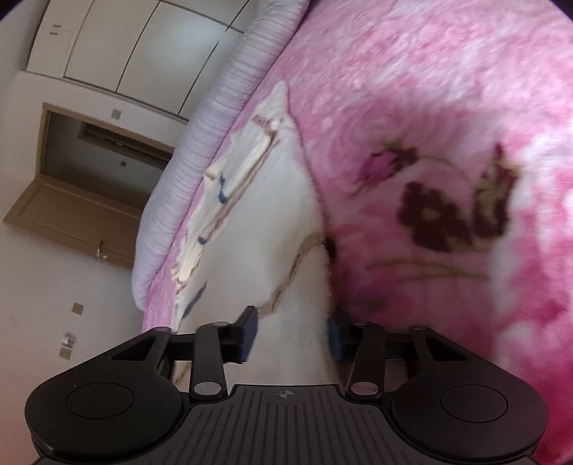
Q: Range to the spot at (458,332) in centimetres? Use a full sentence.
A: Looking through the camera, the spot at (458,332) is about 10 cm away.
Q: Range to the open wooden door located at (82,200) in centimetres? Use a full sentence.
A: Looking through the camera, the open wooden door located at (82,200) is about 204 cm away.
Q: Range to the spot at (461,88) in centimetres? Use a full sentence.
A: Looking through the camera, the spot at (461,88) is about 12 cm away.
Q: Range to the spot at (101,99) in centimetres? Use a full sentence.
A: Looking through the camera, the spot at (101,99) is about 163 cm away.
Q: Range to the spot at (114,55) in centimetres? Use a full sentence.
A: Looking through the camera, the spot at (114,55) is about 142 cm away.
Q: Range to the spot at (88,333) in centimetres? Use a full sentence.
A: Looking through the camera, the spot at (88,333) is about 156 cm away.
Q: Find the depth of the spot at (442,63). Measure in centimetres. Use a full sentence.
A: From the viewpoint of this photo, the spot at (442,63) is 14 cm away.
Q: Please determine how far apart the open wooden door located at (82,200) and the spot at (88,333) are. Measure in centimetres. Use a full sentence.
A: The distance from the open wooden door located at (82,200) to the spot at (88,333) is 128 cm.
